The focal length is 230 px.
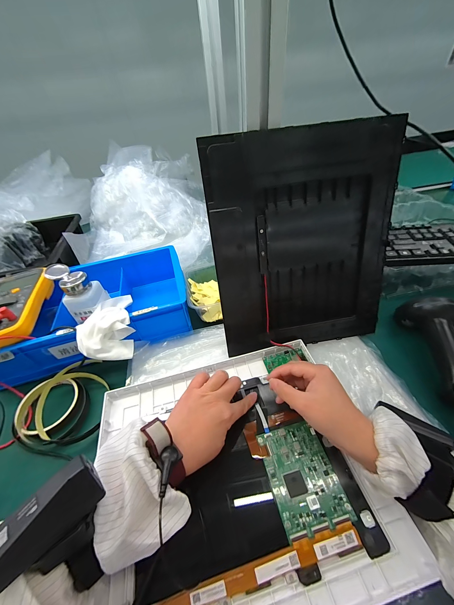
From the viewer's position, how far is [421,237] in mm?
449

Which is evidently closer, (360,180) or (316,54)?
(360,180)

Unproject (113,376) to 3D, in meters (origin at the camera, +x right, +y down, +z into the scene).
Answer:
(-0.181, 0.119, 0.370)

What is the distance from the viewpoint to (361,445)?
220 millimetres

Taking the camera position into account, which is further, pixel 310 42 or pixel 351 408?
pixel 310 42

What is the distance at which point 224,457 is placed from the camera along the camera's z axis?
1.055 ft

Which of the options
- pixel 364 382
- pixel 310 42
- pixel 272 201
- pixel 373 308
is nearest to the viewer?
pixel 272 201

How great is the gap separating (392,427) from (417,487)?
47 mm

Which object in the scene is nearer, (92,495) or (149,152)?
(92,495)

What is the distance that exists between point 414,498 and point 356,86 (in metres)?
0.695

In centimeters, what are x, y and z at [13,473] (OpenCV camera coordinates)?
(-26.9, 21.6, 29.3)

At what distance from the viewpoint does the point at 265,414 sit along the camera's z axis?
0.303m

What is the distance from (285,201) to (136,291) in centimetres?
38.9

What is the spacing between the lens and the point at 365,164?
275 millimetres

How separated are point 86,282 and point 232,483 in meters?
0.365

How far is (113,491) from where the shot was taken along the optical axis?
0.199m

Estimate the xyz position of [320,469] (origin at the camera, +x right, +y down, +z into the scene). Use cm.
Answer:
(10.2, 18.3, 25.3)

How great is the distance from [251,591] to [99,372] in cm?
31.3

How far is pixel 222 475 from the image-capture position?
310 mm

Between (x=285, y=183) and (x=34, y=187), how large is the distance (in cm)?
87.0

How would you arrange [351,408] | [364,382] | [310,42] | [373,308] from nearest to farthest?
1. [351,408]
2. [364,382]
3. [373,308]
4. [310,42]

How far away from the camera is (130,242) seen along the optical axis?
692 mm

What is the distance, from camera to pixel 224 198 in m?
0.271
